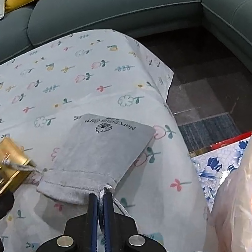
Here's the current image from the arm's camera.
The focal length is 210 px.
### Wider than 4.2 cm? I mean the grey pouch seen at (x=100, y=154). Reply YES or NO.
YES.

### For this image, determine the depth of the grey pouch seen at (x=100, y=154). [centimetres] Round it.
About 17 cm.

